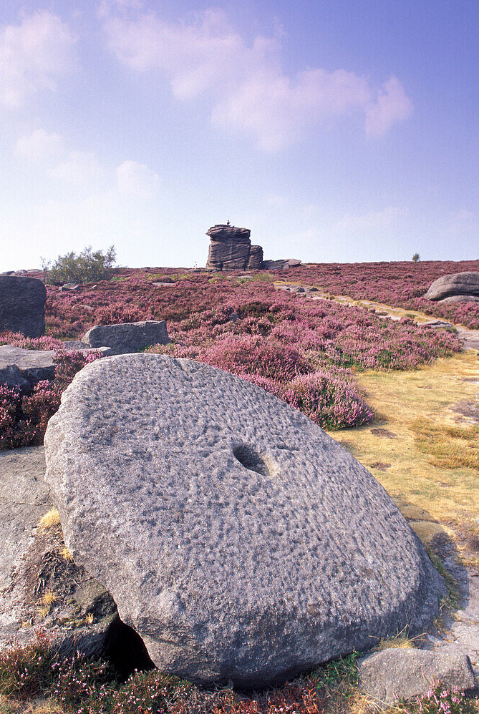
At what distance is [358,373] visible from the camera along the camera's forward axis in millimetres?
11639

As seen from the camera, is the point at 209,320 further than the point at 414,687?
Yes

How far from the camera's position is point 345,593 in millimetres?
2763

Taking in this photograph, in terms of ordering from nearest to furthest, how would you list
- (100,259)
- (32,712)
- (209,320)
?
1. (32,712)
2. (209,320)
3. (100,259)

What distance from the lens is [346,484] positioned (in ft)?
12.7

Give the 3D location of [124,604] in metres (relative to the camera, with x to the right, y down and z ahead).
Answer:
(-0.66, 1.42, 2.34)

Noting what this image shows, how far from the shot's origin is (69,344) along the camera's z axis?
11.4 metres

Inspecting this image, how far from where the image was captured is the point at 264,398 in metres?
4.58

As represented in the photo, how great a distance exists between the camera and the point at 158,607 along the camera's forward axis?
2240 mm

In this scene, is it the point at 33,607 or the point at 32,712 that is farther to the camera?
the point at 33,607

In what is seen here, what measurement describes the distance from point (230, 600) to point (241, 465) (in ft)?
3.82

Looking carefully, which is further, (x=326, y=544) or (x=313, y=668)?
(x=326, y=544)

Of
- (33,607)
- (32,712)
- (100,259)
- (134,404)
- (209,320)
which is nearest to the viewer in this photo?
(32,712)

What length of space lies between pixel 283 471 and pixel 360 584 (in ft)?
3.41

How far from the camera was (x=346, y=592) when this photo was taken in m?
2.78

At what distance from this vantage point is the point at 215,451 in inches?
133

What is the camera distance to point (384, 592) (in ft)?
9.62

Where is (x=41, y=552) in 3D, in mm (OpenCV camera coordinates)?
(-1520, 1507, 3127)

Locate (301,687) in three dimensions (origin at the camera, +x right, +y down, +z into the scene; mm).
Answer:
(372, 1979, 2428)

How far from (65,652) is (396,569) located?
2397mm

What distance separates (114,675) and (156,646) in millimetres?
507

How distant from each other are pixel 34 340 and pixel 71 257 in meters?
32.9

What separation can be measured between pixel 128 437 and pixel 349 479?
7.12ft
